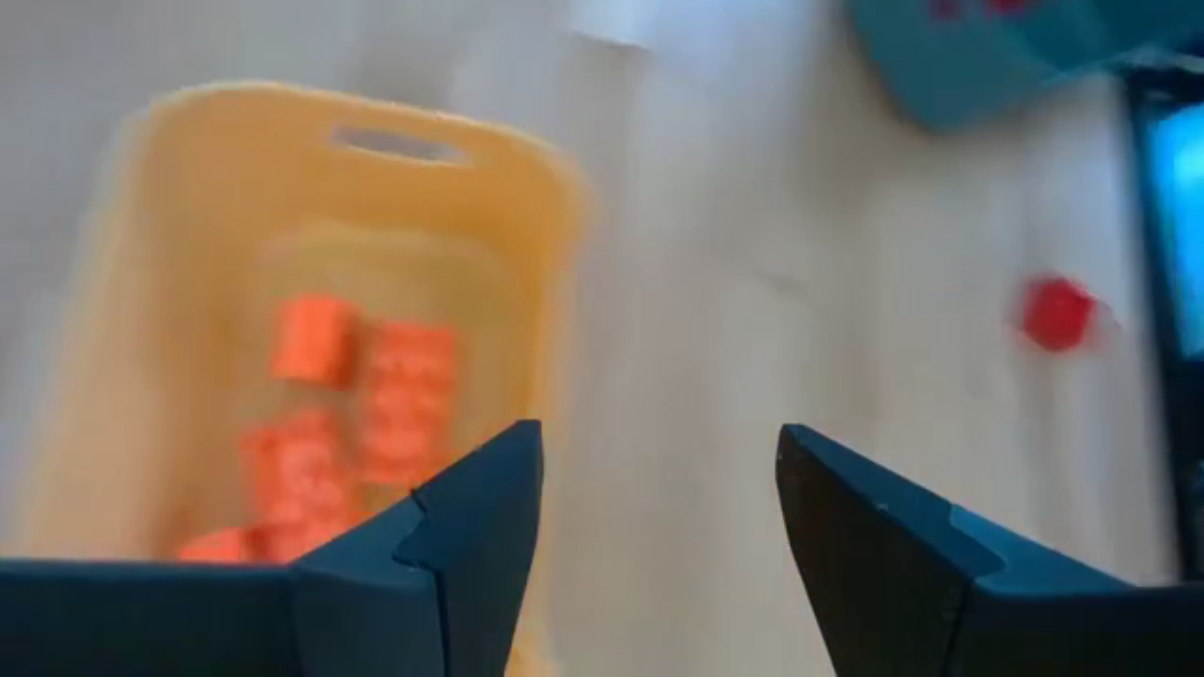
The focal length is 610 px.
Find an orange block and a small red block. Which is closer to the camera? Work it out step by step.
Orange block: pixel (315, 339), depth ≈ 23.1 cm
Small red block: pixel (1060, 303), depth ≈ 34.6 cm
Compare the depths: 23.1 < 34.6
Closer to the camera: orange block
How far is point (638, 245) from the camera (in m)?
0.310
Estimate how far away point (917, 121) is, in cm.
37.5
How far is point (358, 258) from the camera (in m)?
0.270
